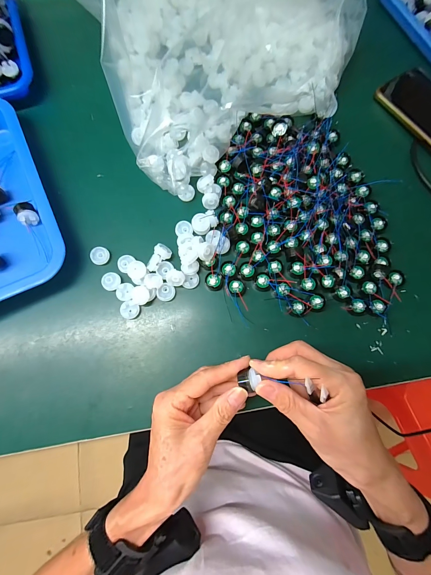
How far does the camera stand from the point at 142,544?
221mm

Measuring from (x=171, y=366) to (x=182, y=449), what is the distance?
94 mm

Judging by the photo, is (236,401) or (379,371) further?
(379,371)

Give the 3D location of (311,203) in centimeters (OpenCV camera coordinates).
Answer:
(11.7, -10.2, 31.9)

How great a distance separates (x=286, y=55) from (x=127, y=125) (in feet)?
0.772

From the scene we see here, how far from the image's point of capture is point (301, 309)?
11.64 inches

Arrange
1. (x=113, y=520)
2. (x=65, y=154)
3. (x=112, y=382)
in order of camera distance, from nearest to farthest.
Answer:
(x=113, y=520)
(x=112, y=382)
(x=65, y=154)

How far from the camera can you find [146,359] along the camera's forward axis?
0.294m

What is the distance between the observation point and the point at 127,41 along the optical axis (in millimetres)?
364

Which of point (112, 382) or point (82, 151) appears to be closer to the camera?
point (112, 382)

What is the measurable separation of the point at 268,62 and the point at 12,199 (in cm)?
38.7

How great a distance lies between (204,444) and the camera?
21.1cm

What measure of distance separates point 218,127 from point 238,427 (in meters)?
0.437

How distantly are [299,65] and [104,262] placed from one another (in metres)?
0.370

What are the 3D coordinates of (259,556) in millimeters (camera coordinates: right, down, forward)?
(39, 238, 232)

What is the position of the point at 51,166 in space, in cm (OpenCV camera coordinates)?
(-21.1, -15.6, 33.8)

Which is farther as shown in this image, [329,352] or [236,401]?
[329,352]

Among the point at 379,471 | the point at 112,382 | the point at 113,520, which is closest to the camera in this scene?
the point at 379,471

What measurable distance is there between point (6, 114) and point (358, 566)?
68.5 centimetres

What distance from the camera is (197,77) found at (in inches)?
14.50

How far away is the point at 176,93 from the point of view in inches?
13.79

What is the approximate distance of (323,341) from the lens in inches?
11.68

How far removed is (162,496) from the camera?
202mm
